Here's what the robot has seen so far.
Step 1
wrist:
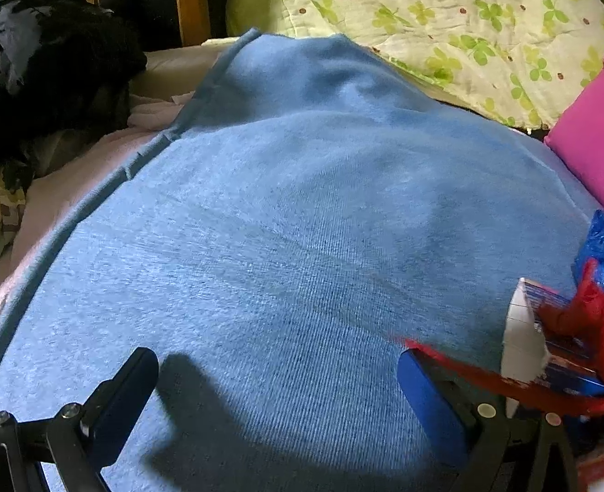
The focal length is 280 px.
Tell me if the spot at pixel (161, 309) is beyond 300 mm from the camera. no
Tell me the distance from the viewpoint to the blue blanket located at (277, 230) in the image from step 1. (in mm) 162 mm
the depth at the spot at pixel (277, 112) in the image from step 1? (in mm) 304 mm
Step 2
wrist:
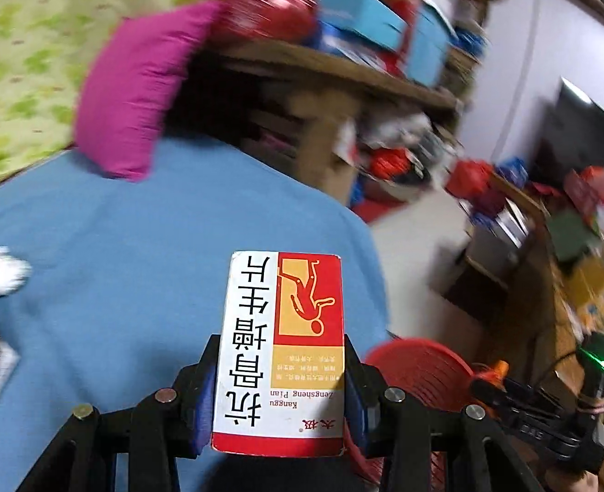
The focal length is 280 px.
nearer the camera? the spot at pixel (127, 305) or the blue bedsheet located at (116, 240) the spot at pixel (127, 305)
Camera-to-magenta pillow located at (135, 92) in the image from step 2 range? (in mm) 369 mm
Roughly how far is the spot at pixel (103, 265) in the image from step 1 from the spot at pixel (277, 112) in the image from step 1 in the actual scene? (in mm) 251 mm
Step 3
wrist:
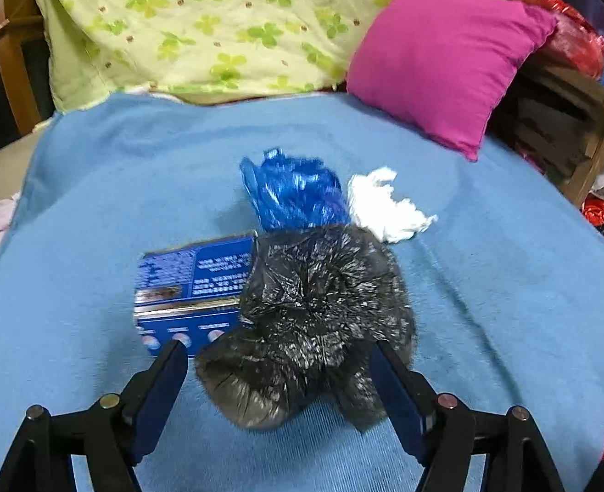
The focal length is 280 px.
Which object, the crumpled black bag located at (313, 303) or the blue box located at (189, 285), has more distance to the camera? the blue box
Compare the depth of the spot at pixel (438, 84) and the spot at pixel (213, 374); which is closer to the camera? the spot at pixel (213, 374)
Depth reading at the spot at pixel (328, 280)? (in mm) 135 mm
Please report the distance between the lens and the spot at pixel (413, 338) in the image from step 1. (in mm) 119 mm
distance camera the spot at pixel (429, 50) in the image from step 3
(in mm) 354 mm
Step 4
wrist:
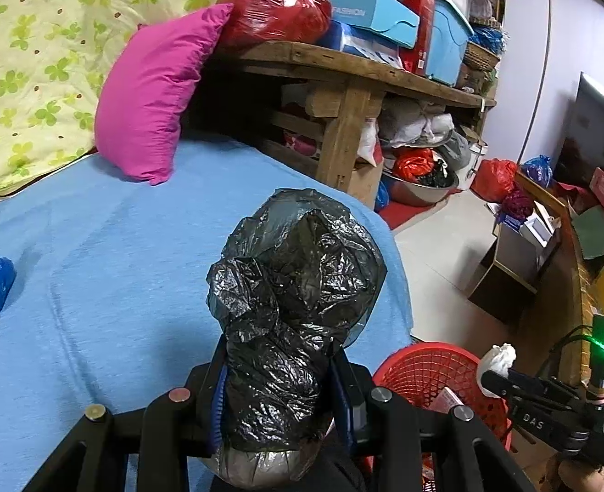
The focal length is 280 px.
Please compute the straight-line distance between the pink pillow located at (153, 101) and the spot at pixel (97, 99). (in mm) 550 mm
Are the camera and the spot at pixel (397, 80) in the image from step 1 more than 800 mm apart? no
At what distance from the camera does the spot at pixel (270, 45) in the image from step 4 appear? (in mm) 395 mm
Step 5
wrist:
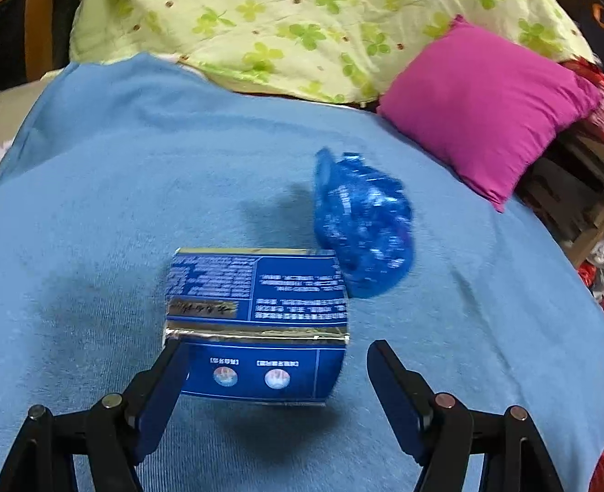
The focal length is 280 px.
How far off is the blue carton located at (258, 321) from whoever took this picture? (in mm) 118 mm
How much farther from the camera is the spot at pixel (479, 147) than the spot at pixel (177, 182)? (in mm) 130 mm
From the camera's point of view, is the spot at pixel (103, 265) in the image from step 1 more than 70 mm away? yes
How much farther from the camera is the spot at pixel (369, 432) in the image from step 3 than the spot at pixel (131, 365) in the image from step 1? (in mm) 50 mm
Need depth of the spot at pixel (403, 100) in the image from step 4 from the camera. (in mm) 1017 mm
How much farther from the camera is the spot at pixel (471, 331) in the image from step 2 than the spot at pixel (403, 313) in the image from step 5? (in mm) 699 mm
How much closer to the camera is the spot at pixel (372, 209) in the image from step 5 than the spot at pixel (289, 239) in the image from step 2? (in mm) 233 mm
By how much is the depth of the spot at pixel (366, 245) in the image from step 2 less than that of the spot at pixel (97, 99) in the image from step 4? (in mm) 241 mm
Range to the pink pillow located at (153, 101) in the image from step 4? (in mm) 397 mm
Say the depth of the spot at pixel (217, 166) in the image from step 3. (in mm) 332 mm
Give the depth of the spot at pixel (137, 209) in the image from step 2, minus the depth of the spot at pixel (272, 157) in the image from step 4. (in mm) -480 mm
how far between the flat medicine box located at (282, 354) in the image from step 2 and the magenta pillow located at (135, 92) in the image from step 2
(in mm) 493 mm
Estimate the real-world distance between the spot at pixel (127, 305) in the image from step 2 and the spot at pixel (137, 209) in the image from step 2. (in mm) 181 mm
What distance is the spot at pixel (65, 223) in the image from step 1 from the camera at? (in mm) 163 mm
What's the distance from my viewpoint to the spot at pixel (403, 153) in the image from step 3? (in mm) 357 mm
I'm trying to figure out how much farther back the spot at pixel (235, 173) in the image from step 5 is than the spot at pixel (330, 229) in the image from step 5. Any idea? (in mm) 114 mm
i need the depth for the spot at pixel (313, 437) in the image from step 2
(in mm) 78 mm
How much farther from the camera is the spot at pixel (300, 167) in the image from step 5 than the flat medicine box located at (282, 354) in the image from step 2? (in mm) 206 mm
